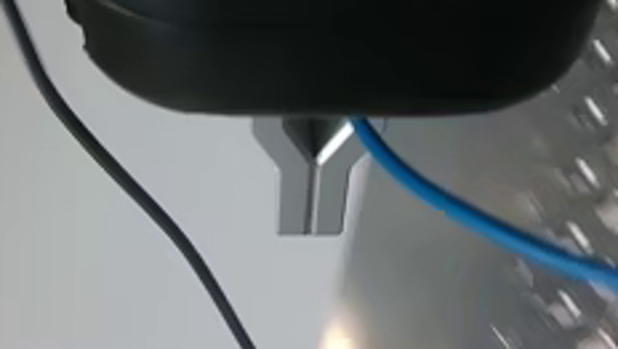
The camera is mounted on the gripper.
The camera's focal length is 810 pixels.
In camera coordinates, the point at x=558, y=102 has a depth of 9.8 in.
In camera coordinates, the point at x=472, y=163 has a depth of 9.8 in.
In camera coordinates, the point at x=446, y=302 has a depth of 9.2 in.
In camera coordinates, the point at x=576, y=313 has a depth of 8.8 in.
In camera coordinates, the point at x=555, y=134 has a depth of 9.7 in.
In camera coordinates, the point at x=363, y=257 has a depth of 9.7 in.
